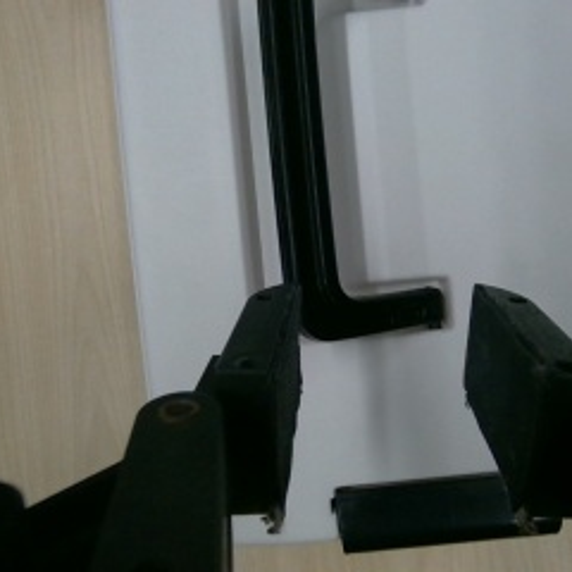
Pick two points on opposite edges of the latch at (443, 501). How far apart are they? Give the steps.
True span ≈ 2.1 cm
Edge pixels: (441, 476), (448, 543)
Apparent span = √((448 - 441)² + (543 - 476)²) = 67 px
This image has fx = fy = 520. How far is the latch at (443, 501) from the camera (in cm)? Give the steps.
Depth = focal length × true span / apparent span = 520 × 2.1 / 67 = 16.3 cm
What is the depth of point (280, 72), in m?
0.143
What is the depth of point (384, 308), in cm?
14.8
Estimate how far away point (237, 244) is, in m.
0.152
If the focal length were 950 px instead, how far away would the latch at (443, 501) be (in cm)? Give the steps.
Depth = focal length × true span / apparent span = 950 × 2.1 / 67 = 29.8 cm
